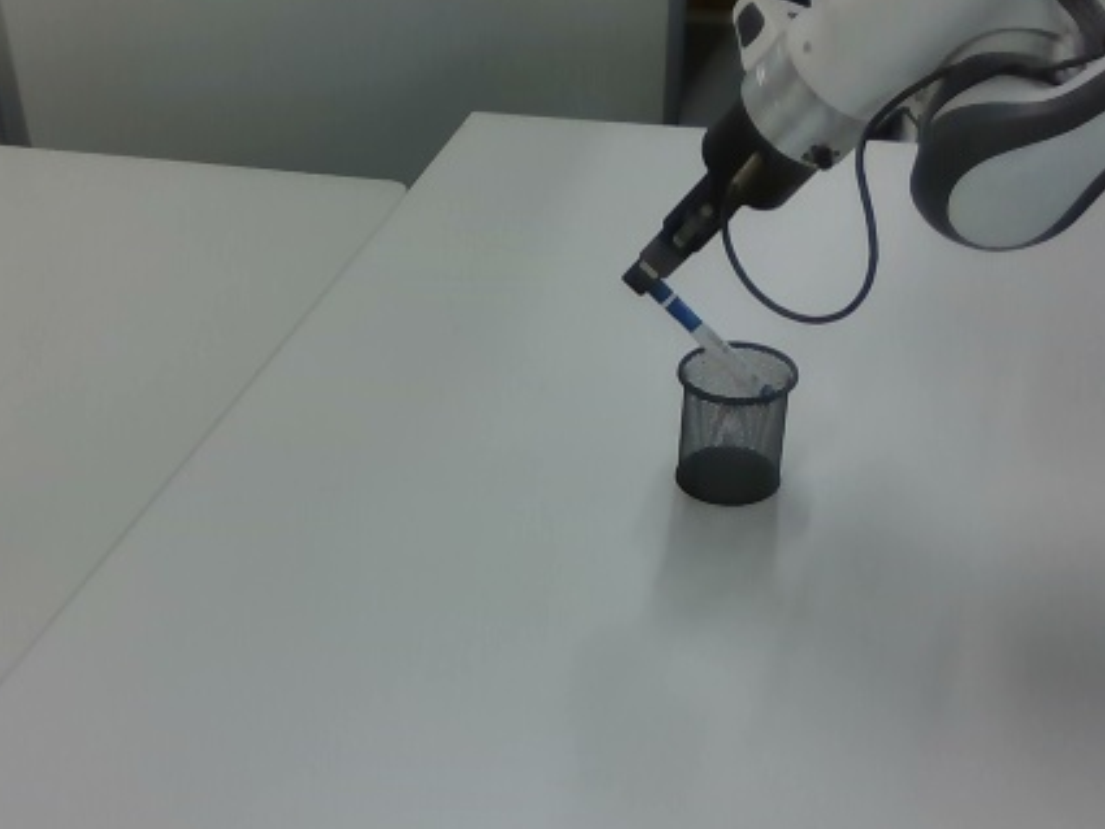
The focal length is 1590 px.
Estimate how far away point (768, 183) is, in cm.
106.8
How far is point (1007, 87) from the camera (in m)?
0.933
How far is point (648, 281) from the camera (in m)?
1.182
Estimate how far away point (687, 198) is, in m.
1.125
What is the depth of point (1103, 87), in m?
0.880
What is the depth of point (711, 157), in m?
1.084
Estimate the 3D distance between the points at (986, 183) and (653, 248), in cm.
25.6
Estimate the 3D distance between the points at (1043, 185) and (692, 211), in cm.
25.0
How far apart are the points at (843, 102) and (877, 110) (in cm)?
2.5
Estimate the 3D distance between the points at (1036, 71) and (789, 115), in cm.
14.9
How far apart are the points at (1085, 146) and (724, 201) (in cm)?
25.0
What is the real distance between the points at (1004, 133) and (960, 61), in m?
0.084
